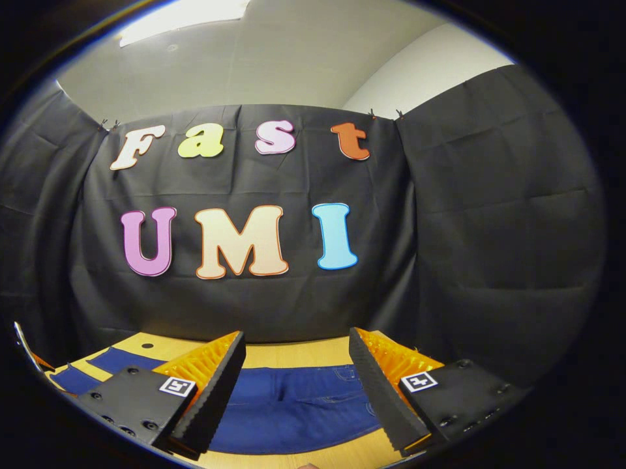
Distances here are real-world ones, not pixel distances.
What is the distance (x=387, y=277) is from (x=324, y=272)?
31.7 centimetres

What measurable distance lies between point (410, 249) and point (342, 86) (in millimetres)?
3099

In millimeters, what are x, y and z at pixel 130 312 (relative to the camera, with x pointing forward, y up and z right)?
(571, -376, -770)

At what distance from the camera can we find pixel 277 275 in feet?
2.486

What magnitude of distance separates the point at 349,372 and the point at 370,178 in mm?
962

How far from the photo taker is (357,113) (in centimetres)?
117.2

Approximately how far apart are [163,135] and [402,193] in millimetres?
1332

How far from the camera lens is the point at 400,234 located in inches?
38.84

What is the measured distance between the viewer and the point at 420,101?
129.7 cm

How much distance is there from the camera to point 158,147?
28.97 inches

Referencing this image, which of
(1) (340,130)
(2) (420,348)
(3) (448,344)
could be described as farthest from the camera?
(1) (340,130)

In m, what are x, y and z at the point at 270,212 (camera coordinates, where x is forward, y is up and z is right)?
(0.809, 0.102, -0.168)

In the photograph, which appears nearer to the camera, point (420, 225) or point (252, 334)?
point (252, 334)

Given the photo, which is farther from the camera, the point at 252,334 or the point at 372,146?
the point at 372,146

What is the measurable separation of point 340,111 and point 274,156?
64.9cm

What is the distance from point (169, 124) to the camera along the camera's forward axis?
78.3cm

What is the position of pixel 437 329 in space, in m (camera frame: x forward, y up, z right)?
(0.807, -0.532, 0.640)

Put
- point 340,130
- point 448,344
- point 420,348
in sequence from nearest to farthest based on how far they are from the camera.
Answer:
point 448,344, point 420,348, point 340,130

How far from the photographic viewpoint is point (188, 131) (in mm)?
804

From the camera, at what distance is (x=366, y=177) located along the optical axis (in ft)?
3.294

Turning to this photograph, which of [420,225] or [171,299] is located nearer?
[171,299]

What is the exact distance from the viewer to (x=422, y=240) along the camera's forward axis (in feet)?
3.298

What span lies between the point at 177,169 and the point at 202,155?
0.141 metres
